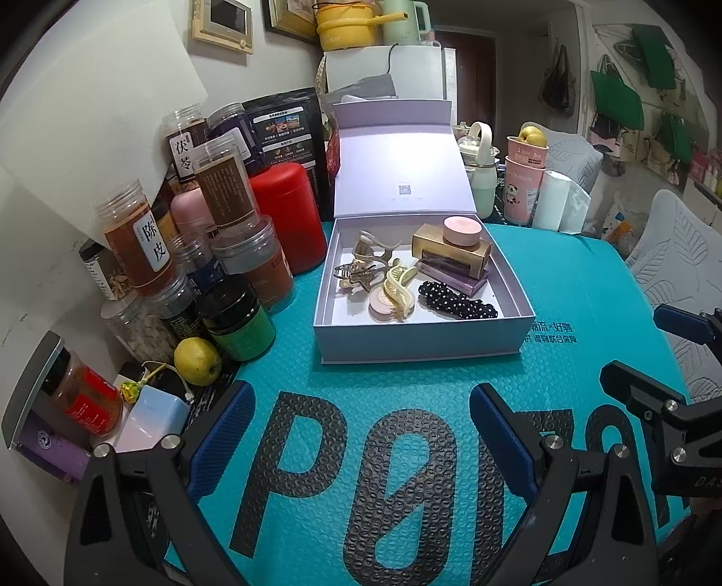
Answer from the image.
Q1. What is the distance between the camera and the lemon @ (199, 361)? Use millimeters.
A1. Approximately 256 mm.

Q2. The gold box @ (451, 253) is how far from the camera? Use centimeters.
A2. Approximately 33.5 cm.

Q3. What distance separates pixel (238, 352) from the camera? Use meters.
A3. Approximately 0.285 m.

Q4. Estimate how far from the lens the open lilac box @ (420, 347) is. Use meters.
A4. Approximately 0.267 m.

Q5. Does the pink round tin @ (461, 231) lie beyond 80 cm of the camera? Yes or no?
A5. No.

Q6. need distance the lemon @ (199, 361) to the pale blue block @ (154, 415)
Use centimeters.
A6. Approximately 8.4 cm.

